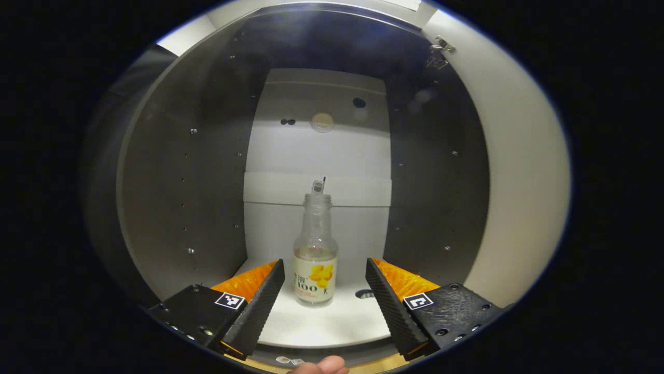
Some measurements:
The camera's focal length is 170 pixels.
Prompt: What's the 3D distance the point at (272,192) to the white back panel at (319,150)?
Response: 0.149 m

Prompt: How much distance separates the camera from the white back panel at (319,150)?
Response: 0.365 m

Prompt: what is distance of the point at (335,112) to the camera
Response: 0.373 m

